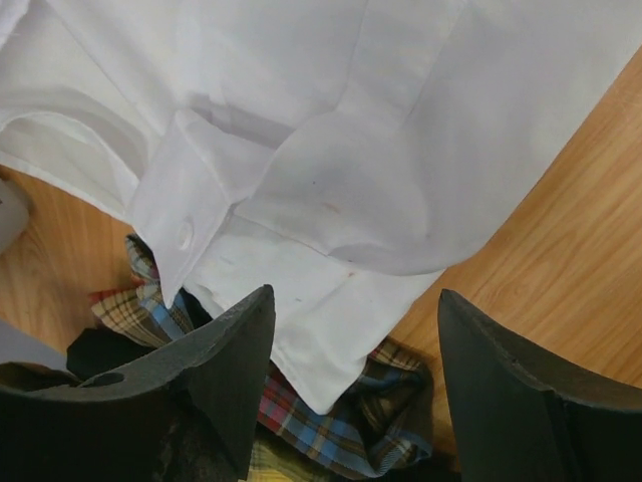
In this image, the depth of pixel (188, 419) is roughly 7.4 cm.
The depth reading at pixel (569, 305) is 18.0 cm.
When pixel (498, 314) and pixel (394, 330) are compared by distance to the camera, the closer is pixel (498, 314).
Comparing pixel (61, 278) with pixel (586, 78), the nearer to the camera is pixel (586, 78).
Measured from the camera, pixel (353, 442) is 21.7 cm away.
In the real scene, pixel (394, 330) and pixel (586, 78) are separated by 15.0 cm, point to point.
